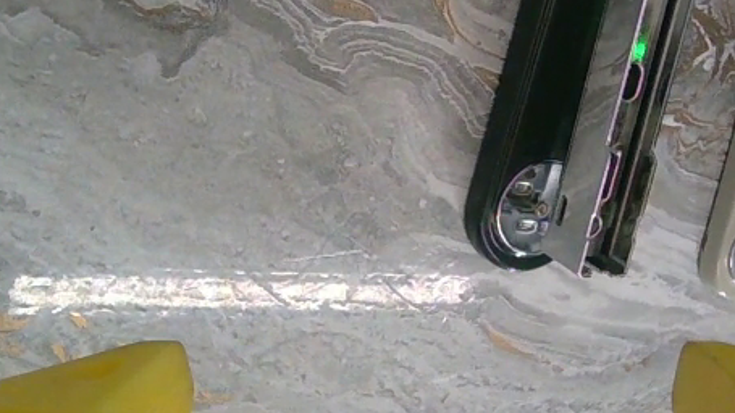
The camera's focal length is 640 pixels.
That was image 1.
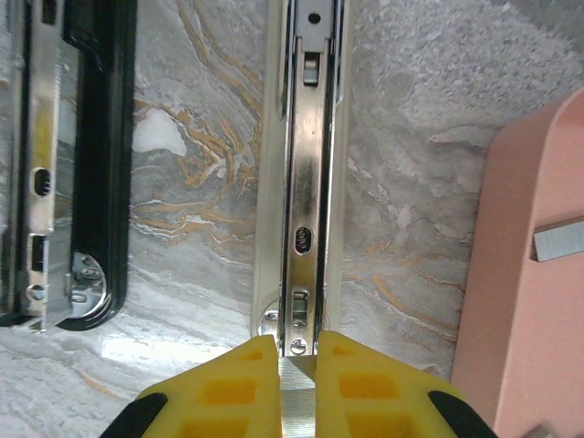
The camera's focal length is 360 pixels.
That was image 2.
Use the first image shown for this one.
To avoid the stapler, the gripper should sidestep left.
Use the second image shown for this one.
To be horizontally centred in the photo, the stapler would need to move right.
